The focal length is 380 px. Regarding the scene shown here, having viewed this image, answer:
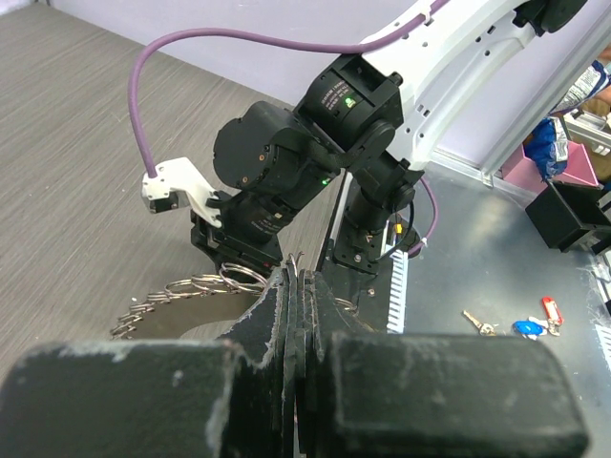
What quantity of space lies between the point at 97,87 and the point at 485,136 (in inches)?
29.30

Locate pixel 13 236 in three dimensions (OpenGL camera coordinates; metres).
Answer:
(-0.339, -0.006, -0.430)

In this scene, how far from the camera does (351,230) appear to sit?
1.898 ft

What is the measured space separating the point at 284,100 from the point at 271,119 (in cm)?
55.6

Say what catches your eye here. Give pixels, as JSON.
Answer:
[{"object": "keyring", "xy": [196, 284]}]

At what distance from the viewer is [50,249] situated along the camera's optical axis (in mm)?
432

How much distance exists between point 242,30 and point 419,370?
80.6 centimetres

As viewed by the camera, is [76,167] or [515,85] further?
[515,85]

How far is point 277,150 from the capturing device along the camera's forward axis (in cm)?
27.9

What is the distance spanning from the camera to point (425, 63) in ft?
1.061

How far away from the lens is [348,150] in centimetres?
31.1

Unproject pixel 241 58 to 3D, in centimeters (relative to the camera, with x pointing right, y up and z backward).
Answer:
(-13.2, 35.0, -75.6)

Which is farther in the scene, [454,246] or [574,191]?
[574,191]

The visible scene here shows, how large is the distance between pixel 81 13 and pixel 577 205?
1.092 metres

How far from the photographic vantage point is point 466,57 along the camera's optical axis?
0.408 meters

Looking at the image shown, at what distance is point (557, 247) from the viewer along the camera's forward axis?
0.700 m

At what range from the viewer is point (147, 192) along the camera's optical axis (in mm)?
329

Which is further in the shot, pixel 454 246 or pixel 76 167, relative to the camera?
pixel 454 246
